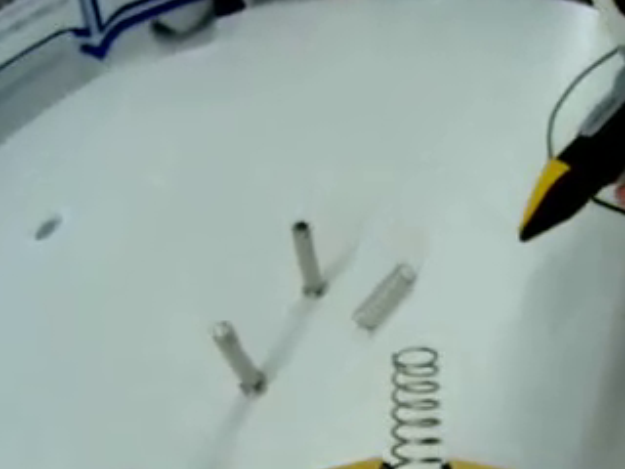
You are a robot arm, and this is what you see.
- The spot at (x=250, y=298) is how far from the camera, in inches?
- That's 11.6 in.
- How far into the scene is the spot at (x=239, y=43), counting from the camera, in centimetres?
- It's 85.1 cm away.
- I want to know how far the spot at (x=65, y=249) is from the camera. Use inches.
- It's roughly 15.1 in from the lens.
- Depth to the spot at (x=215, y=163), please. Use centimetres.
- Depth: 44.5 cm.
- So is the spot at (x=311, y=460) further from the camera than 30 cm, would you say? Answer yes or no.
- no
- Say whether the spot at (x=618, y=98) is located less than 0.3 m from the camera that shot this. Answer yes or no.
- yes
